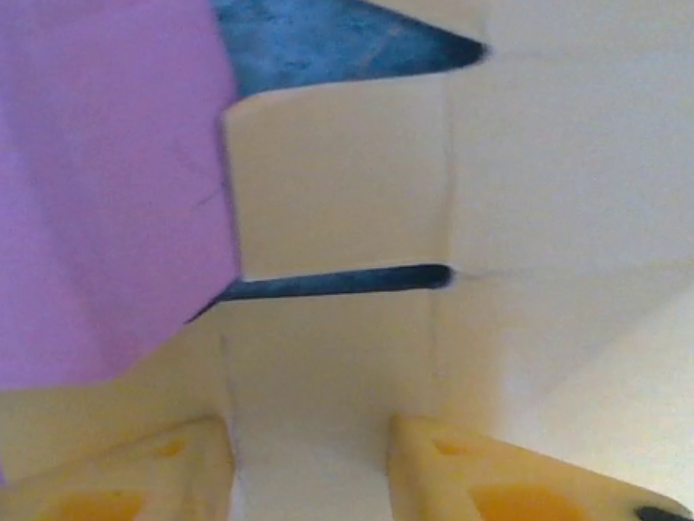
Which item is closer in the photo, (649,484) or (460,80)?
(460,80)

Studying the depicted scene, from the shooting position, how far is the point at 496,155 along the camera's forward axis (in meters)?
0.077

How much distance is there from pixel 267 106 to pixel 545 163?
0.116 feet

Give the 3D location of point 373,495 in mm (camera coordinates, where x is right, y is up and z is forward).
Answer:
(4, -37, 100)

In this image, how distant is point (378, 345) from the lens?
8.8 centimetres

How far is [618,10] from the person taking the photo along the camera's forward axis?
0.233ft

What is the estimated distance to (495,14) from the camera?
69 mm

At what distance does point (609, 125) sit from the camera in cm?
7.7

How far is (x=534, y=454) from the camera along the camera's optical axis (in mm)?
78

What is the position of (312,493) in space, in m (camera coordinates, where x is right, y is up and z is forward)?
(-0.006, -0.037, 0.098)

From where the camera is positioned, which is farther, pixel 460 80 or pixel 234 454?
pixel 234 454

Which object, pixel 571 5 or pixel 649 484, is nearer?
pixel 571 5

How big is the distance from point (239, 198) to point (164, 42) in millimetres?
22

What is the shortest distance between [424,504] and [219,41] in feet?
0.184

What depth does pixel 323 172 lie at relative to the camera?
7.4 centimetres

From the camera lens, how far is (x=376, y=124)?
73mm

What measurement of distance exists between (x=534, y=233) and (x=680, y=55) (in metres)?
0.027

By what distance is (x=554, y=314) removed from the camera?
0.293 feet

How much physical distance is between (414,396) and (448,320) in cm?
1.4

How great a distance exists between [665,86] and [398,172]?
0.112 feet

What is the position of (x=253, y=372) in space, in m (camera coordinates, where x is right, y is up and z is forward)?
(-0.013, -0.016, 0.087)
